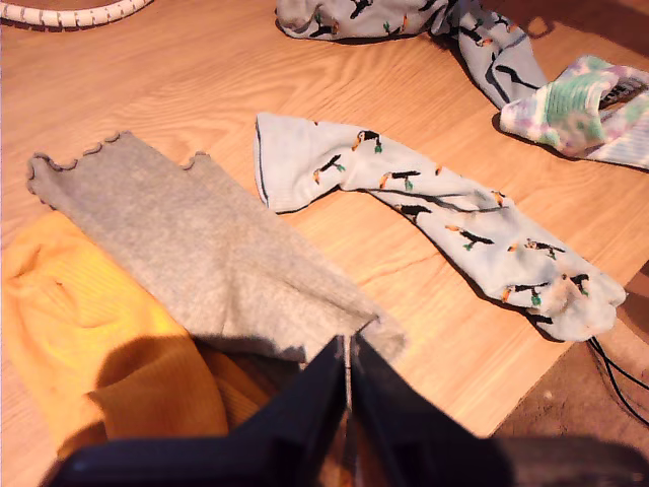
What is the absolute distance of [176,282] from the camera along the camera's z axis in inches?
9.70

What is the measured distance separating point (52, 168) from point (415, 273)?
241mm

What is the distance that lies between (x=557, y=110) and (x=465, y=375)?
0.214 meters

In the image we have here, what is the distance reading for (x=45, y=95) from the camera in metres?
0.331

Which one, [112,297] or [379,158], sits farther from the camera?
[379,158]

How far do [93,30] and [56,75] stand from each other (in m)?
0.055

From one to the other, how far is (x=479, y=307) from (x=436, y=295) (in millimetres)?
29

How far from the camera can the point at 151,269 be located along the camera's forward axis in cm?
24.7

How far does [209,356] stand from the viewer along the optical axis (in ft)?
0.814

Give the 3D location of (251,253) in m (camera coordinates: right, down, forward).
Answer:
(-0.048, 0.002, 0.277)

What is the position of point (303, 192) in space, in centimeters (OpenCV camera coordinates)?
(-1.9, -3.8, 30.7)

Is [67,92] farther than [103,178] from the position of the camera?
Yes

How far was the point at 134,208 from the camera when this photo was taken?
0.890 feet

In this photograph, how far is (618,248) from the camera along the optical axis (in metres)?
0.345

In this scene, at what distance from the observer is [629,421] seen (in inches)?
42.61

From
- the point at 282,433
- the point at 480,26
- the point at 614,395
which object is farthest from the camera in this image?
the point at 614,395

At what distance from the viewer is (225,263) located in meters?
0.265

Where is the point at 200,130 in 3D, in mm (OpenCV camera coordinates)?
(-96, -87, 338)

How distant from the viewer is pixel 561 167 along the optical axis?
1.232 ft

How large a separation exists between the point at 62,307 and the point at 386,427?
21.5 centimetres

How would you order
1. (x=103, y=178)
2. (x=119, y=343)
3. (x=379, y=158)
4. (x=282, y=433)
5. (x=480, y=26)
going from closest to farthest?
1. (x=282, y=433)
2. (x=119, y=343)
3. (x=103, y=178)
4. (x=379, y=158)
5. (x=480, y=26)

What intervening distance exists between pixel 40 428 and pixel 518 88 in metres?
0.421

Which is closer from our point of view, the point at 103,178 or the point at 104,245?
the point at 104,245
